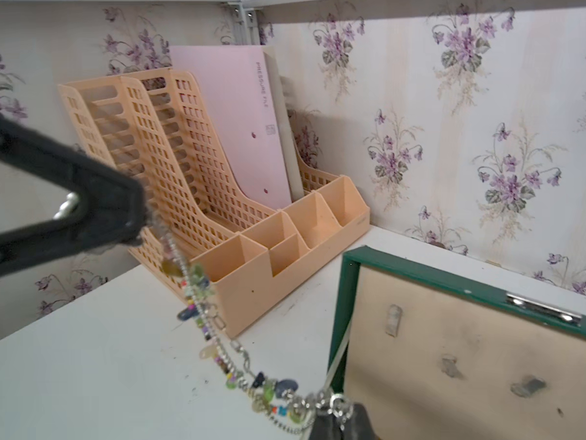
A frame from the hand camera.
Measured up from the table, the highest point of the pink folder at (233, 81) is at thirty centimetres.
